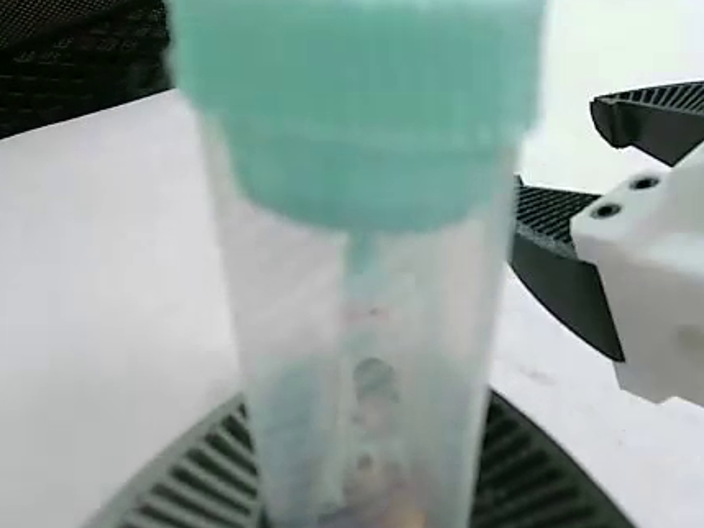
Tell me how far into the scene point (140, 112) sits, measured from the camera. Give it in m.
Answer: Maybe 0.392 m.
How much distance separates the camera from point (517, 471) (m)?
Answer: Close to 0.096 m.
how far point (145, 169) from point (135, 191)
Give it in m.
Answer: Roughly 0.015 m in a straight line.
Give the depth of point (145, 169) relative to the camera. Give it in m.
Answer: Approximately 0.361 m.
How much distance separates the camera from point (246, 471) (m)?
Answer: Point (246, 471) sits about 0.098 m away.
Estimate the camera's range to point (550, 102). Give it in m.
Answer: 0.380 m or so.
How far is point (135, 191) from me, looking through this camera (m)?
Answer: It's 0.351 m away.
